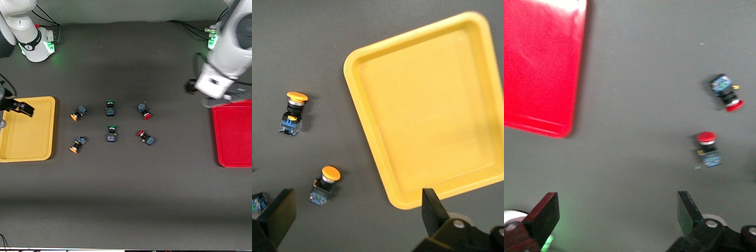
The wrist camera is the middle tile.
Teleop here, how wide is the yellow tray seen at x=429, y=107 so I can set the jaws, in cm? ~26.7cm
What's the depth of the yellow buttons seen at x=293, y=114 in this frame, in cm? ~40.7cm
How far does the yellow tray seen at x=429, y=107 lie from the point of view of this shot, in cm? ~42.9cm
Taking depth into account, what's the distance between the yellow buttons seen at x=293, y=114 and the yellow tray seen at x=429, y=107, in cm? ~26.4cm
